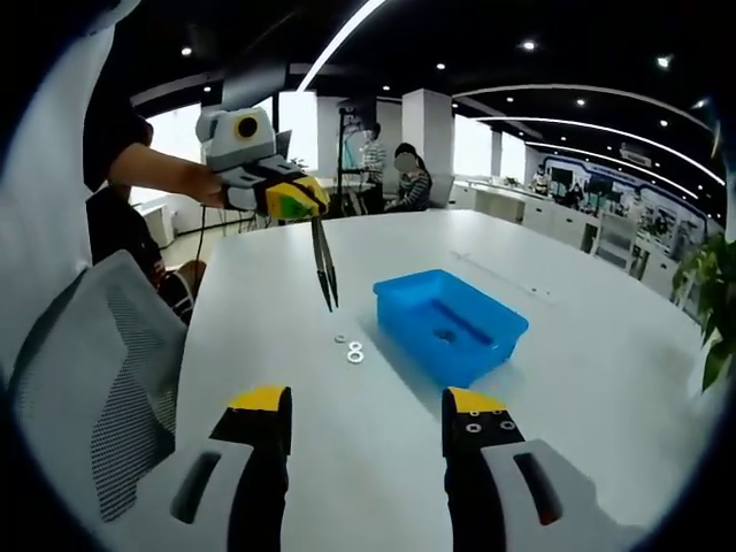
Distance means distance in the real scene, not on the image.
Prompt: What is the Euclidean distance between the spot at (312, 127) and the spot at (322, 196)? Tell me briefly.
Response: About 4635 mm apart.

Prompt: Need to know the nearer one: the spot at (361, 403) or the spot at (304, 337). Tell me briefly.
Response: The spot at (361, 403) is nearer the lens.

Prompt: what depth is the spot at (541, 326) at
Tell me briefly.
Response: It's about 305 mm away.

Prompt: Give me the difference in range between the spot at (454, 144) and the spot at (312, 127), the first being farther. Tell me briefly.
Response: Depth difference is 689 mm.

